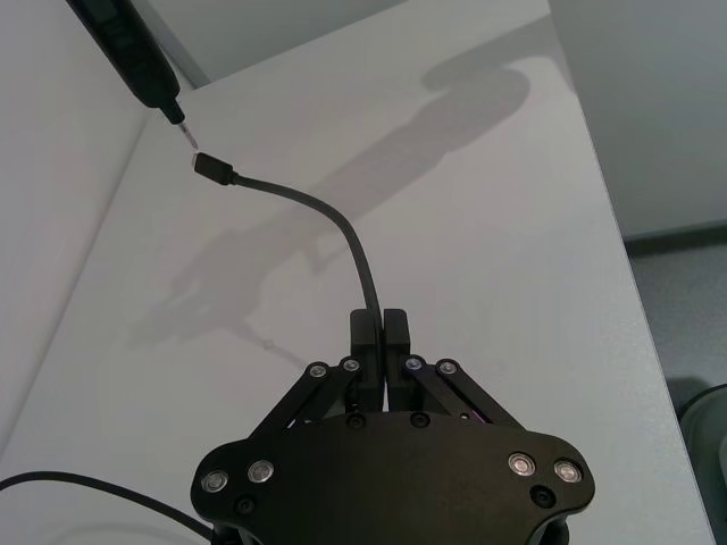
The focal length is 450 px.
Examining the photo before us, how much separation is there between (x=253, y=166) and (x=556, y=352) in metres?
0.388

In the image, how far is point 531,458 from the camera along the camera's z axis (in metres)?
0.109

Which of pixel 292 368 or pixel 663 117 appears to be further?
pixel 663 117

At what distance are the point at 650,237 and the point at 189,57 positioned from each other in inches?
36.76

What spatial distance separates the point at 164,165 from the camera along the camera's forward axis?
617mm

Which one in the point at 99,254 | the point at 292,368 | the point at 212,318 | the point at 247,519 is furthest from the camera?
the point at 99,254

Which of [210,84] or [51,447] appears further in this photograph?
[210,84]

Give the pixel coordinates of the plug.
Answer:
[212, 167]

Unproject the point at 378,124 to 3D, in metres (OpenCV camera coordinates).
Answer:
(0.017, -0.157, 0.467)

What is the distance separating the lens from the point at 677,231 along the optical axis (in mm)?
865

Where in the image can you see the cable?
[361, 253]

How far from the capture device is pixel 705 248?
859 mm

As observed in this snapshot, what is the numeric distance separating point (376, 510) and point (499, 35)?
0.501m

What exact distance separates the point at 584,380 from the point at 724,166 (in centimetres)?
71.8

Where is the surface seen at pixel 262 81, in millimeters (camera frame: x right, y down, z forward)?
(-142, -277, 636)

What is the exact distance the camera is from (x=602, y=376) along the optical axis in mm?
254

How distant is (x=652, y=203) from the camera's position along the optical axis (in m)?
0.820

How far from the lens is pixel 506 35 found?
465 millimetres

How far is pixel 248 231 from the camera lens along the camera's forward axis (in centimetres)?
46.1
